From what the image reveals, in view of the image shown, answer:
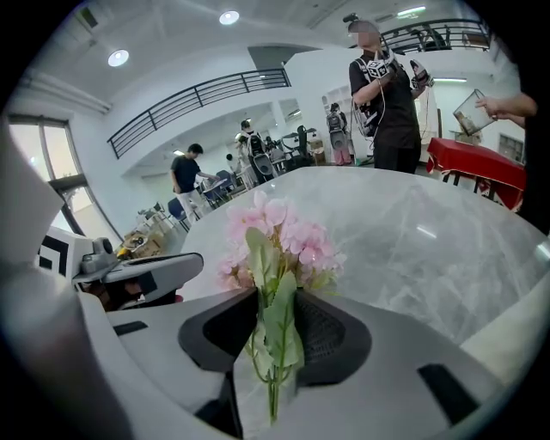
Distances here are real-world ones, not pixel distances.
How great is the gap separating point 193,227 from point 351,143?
3.504 metres

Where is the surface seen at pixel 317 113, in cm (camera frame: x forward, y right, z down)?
(296.5, 122.5, -319.8)

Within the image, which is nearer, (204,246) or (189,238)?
(204,246)

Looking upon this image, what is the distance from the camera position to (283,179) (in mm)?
582

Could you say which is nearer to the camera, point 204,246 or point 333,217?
point 333,217

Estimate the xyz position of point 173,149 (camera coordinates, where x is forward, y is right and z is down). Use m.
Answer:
(3.378, -3.481, -2.587)

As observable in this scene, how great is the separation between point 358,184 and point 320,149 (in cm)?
329.1

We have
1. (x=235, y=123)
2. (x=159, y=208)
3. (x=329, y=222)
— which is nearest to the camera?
(x=329, y=222)

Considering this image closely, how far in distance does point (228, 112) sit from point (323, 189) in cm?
424.8

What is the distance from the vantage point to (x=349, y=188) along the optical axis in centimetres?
32.0

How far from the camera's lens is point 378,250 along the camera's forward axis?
153mm

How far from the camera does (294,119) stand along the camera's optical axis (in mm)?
5589

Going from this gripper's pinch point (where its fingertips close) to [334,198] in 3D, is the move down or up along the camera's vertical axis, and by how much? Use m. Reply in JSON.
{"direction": "up", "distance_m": 0.120}

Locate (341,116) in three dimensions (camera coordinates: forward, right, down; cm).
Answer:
(209.1, 140.9, -229.5)

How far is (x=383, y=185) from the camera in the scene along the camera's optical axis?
0.916ft

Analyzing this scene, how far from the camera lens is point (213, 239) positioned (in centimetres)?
34.7

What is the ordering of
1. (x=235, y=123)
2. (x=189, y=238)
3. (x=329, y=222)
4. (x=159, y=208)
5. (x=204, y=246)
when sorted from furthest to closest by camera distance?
(x=235, y=123)
(x=159, y=208)
(x=189, y=238)
(x=204, y=246)
(x=329, y=222)

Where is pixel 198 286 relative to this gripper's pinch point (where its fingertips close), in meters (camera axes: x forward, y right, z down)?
(0.110, -0.143, 0.068)

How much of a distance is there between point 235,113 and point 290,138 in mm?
1879

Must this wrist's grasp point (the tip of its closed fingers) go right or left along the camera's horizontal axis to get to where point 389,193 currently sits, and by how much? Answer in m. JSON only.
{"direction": "right", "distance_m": 0.278}

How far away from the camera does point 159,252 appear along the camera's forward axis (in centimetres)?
236.1

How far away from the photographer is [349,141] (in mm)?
2486

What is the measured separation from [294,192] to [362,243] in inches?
11.01

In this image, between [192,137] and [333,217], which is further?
[192,137]

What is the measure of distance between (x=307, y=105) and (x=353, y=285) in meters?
4.830

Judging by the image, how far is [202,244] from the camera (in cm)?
34.3

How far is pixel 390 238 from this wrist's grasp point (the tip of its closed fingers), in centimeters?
19.3
